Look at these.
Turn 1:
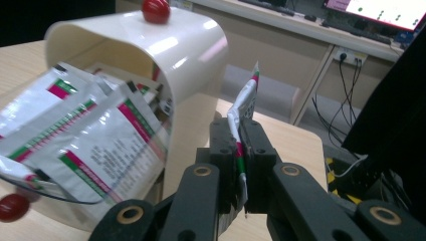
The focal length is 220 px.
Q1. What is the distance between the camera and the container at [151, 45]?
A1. about 6.2 in

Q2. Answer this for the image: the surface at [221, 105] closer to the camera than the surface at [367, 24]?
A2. yep

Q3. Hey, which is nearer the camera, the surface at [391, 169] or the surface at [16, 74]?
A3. the surface at [16, 74]

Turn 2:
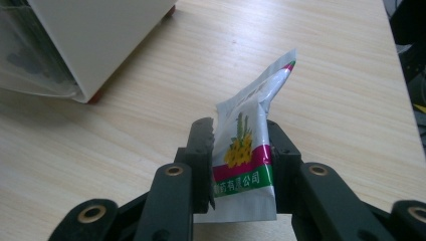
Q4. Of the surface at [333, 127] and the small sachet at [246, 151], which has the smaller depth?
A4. the small sachet at [246, 151]

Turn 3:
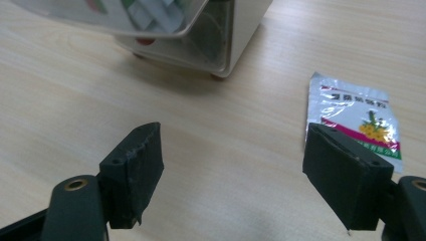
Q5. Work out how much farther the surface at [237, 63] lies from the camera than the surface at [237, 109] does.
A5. about 1.5 in

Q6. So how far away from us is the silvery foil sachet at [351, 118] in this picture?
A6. about 7.0 in

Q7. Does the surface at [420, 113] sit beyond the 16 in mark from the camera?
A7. nope

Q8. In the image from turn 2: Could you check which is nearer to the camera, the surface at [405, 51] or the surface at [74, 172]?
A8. the surface at [74, 172]

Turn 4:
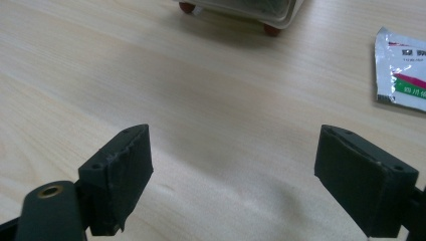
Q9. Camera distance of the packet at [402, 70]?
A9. about 6.4 in

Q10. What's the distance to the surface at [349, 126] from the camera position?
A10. about 5.7 in

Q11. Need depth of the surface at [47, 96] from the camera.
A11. about 6.4 in

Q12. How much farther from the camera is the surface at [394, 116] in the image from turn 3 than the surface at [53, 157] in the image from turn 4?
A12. 1.9 in

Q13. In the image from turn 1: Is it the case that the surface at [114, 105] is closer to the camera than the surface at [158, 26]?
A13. yep

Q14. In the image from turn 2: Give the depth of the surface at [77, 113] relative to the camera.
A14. about 5.9 in

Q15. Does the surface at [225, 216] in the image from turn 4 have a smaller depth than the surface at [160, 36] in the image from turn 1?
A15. yep

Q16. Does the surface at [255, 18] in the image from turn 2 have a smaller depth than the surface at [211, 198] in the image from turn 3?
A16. nope

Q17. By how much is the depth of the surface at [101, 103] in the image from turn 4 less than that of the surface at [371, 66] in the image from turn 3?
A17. 2.8 in

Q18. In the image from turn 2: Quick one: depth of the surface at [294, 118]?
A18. about 6.4 in

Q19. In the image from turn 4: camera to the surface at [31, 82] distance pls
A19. about 6.7 in

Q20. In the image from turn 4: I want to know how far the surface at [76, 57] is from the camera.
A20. about 7.4 in

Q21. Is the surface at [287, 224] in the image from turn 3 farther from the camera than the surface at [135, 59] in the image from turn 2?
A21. nope

